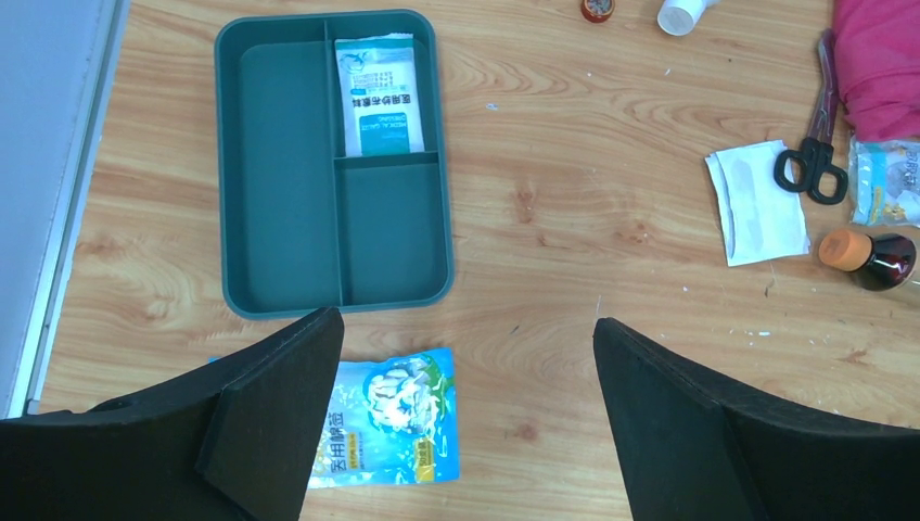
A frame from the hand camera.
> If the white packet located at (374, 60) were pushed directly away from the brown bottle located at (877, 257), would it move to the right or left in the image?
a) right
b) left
b
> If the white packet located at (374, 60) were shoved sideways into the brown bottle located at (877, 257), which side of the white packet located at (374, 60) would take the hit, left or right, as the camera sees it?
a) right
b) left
a
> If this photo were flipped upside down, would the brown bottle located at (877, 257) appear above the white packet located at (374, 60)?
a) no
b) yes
b
